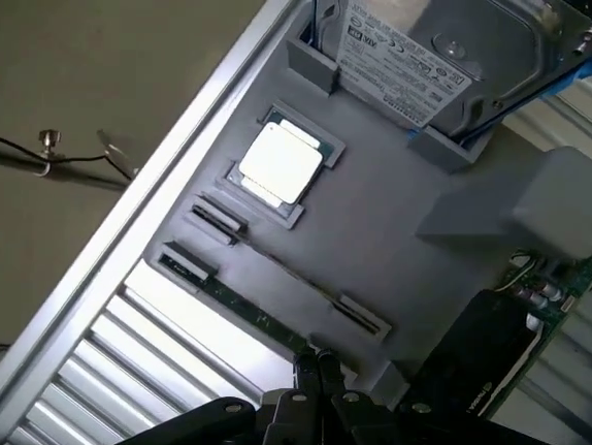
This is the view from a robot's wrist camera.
The physical width of the square silver processor near (283, 159) comes out to 4 centimetres.
Of the hard drive near (446, 64) and the square silver processor near (283, 159), the more distant from the viewpoint is the square silver processor.
